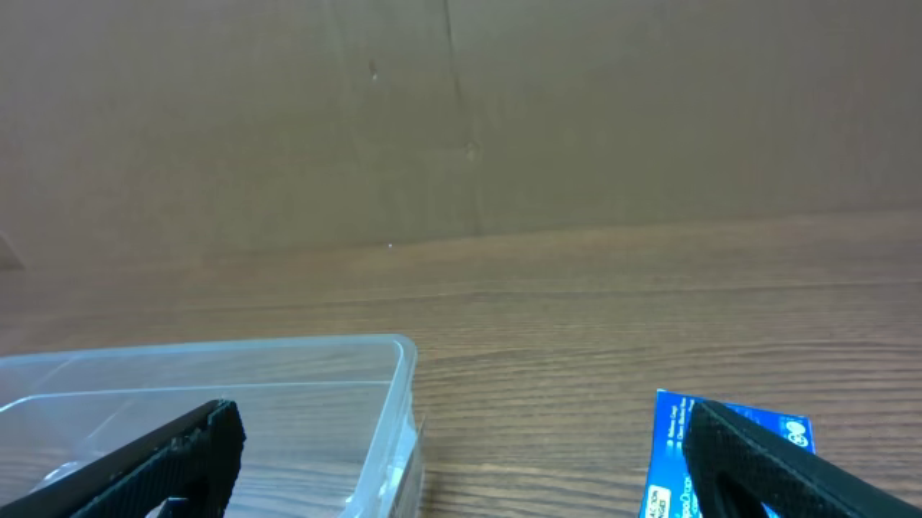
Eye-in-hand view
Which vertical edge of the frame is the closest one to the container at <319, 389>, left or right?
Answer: left
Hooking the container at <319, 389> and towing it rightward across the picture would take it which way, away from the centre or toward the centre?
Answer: toward the centre
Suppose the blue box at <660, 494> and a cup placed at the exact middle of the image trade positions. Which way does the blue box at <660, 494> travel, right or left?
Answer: left
